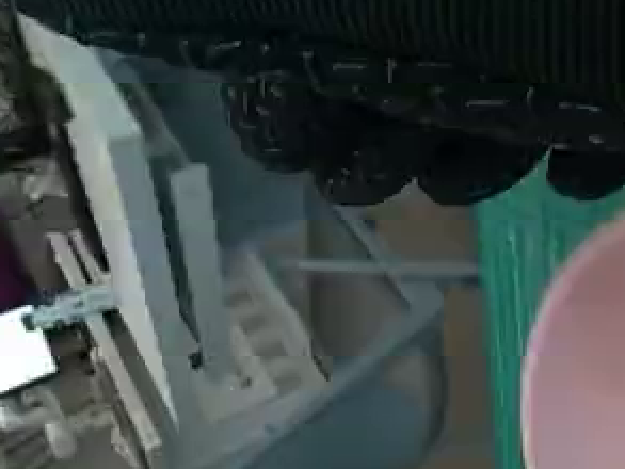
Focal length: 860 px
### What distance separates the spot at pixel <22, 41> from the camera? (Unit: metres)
1.206 metres.

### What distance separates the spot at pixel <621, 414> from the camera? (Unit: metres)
0.181 metres.

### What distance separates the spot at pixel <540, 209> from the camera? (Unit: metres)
0.412 metres.

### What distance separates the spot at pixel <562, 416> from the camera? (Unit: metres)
0.188 metres.

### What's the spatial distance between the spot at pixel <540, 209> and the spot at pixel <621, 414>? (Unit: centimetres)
24.0 centimetres.

